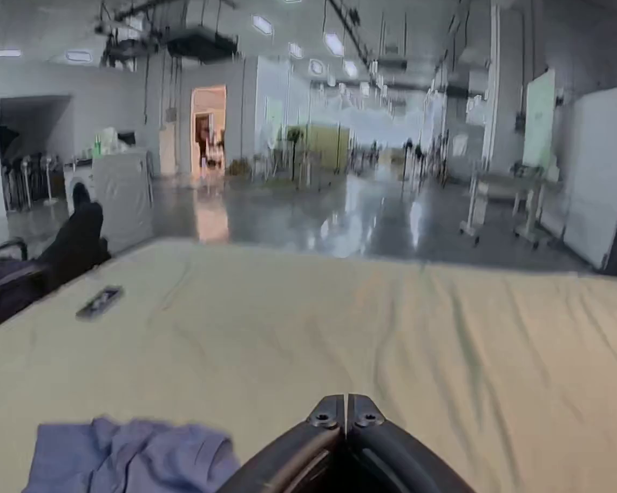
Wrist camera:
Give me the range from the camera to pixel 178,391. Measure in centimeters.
About 43.2 centimeters.

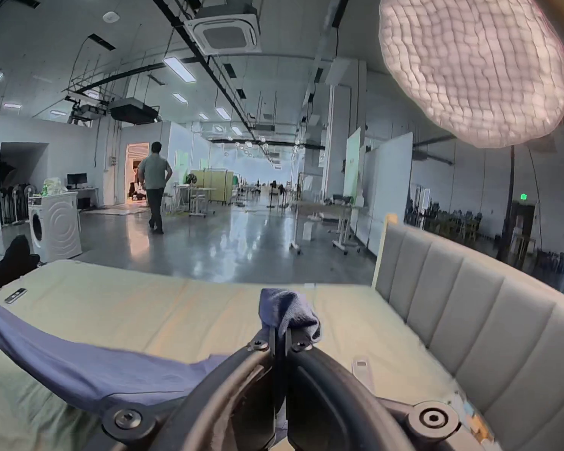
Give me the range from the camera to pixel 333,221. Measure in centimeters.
About 585.2 centimeters.

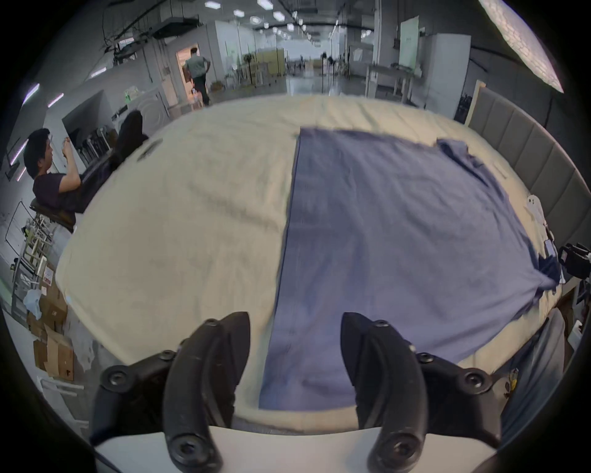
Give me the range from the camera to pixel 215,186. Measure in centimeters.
About 29.4 centimeters.

